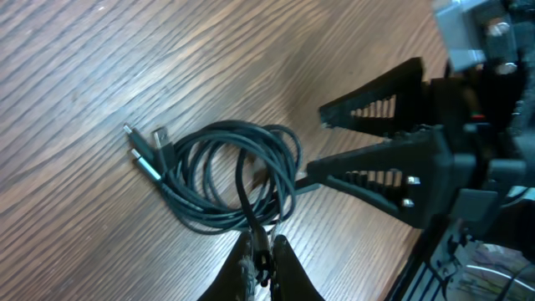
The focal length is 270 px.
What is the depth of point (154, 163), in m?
0.216
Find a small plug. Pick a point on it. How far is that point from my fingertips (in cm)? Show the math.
Where the fingertips would meet: at (265, 247), depth ≈ 9.5 cm
Small plug: at (144, 165), depth ≈ 21.3 cm
Forward = object depth − fingertip depth = 21.3 − 9.5 = 11.8 cm
Right of the fingertips ≈ -9.7 cm
Down from the fingertips ≈ -2.2 cm
Total distance = √(forward² + right² + down²) = √(11.8² + (-9.7)² + (-2.2)²) = 15.4 cm
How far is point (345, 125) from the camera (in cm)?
21.9
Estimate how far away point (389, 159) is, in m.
0.148
